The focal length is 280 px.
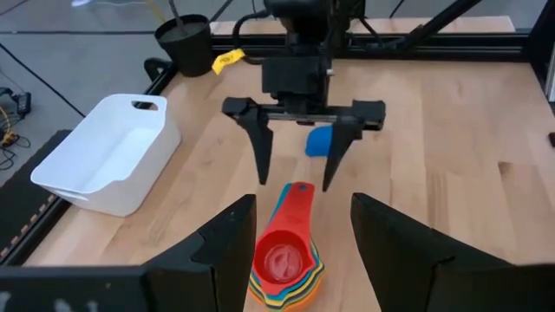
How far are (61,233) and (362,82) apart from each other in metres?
0.574

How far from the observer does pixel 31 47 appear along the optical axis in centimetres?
315.4

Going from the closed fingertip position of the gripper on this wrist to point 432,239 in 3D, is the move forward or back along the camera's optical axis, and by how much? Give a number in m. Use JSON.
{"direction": "back", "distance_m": 0.043}

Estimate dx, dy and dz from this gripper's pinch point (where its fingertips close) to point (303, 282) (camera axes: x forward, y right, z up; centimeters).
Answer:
(15.8, 1.2, -10.0)

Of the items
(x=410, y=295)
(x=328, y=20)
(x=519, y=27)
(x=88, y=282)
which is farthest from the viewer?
(x=519, y=27)

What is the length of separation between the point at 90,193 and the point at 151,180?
0.092m

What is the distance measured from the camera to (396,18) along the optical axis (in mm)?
681

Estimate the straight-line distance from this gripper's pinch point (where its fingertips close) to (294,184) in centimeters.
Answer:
23.8

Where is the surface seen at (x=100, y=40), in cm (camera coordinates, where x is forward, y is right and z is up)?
(303.1, -196.0, 129.3)

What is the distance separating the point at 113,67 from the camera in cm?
259.8

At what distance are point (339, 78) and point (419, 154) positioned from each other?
0.762 feet

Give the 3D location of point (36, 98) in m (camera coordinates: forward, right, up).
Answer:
(2.433, -2.130, 0.529)

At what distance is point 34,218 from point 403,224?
54.2 cm

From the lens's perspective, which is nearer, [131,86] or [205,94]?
[205,94]

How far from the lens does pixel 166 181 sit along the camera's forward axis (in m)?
0.459

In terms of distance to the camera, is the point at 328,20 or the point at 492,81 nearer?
the point at 328,20

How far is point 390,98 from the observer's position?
1.662ft

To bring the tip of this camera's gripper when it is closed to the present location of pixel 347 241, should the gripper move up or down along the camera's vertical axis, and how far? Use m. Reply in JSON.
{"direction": "down", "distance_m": 0.084}

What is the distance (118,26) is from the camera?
3199 mm

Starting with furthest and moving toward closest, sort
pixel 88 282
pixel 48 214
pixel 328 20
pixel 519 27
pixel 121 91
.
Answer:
1. pixel 121 91
2. pixel 519 27
3. pixel 48 214
4. pixel 328 20
5. pixel 88 282

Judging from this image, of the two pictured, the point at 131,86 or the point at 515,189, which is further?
the point at 131,86

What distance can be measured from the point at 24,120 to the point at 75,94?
16.13 inches

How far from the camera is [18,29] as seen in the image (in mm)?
3551

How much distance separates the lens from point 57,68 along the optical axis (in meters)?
2.755

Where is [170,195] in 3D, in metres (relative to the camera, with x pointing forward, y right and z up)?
(0.439, -0.171, -0.058)

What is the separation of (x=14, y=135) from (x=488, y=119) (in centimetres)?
288.4

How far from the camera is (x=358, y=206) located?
96 millimetres
